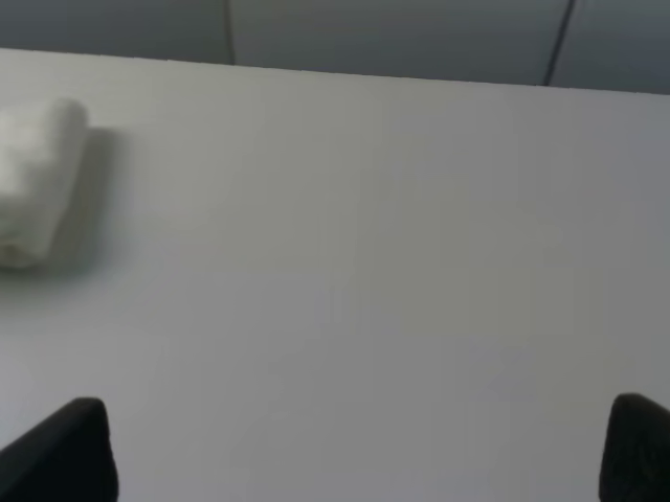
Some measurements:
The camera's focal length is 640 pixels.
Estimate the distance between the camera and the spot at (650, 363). 42.8 cm
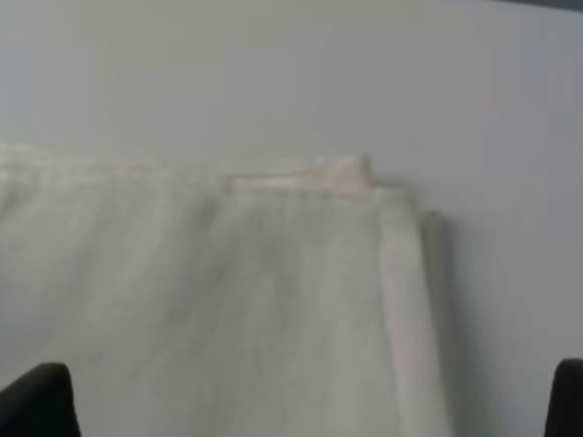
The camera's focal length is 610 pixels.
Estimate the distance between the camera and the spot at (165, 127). 28.7 cm
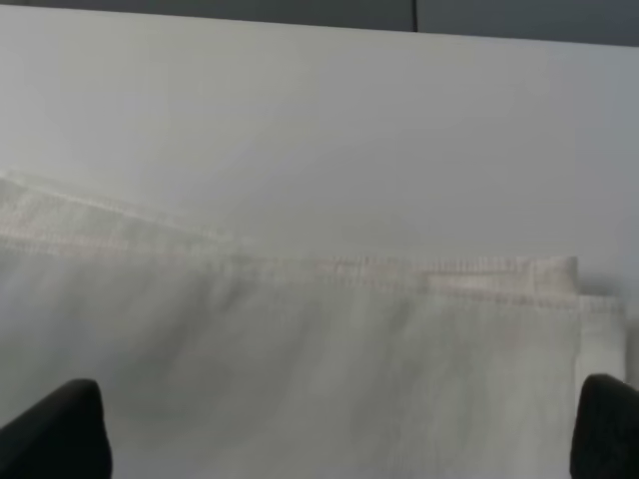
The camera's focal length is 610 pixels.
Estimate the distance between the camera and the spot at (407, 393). 25.9 cm
